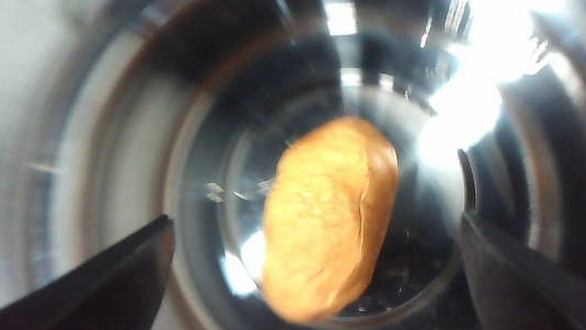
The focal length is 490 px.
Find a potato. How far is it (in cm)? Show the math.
Position in the image: (328, 208)
Edge pixels: (296, 321), (354, 118)
Size in the image = sqrt((354 - 296)^2 + (321 - 118)^2) = 211 px
Real size ≈ 8.5 cm
Depth = focal length * real size / size in the image = 490 * 8.5 / 211 = 19.7 cm
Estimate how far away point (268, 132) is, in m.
0.278
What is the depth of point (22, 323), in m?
0.076
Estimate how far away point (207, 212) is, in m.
0.262
